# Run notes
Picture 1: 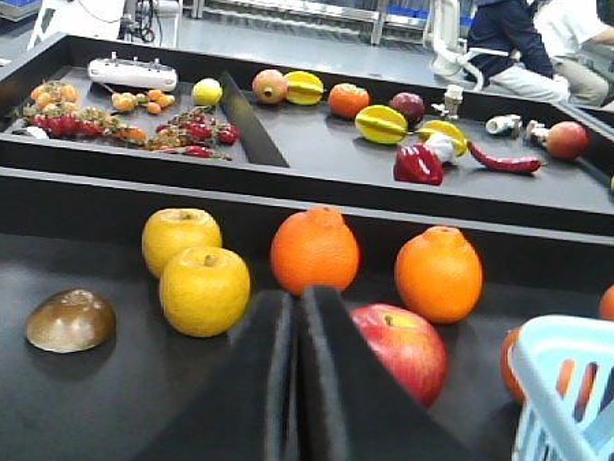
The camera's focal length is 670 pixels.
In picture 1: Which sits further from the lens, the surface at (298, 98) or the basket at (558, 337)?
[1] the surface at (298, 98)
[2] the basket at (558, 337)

1

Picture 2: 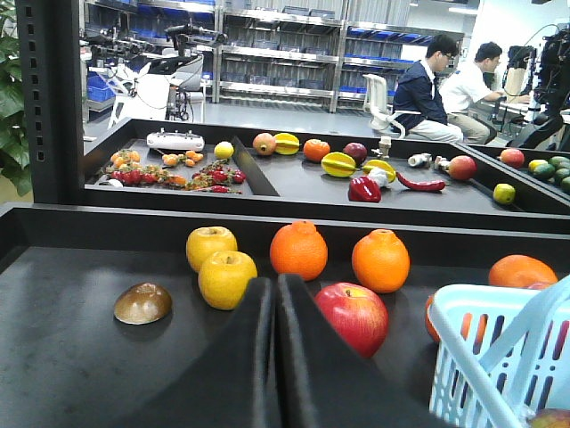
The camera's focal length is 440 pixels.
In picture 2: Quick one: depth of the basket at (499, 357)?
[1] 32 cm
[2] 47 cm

1

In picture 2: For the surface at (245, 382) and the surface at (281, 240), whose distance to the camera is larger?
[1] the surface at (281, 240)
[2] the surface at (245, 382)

1

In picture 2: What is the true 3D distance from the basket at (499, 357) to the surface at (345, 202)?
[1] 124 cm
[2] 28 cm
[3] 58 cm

3

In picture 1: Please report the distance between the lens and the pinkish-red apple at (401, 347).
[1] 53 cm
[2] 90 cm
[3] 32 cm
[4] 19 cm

1

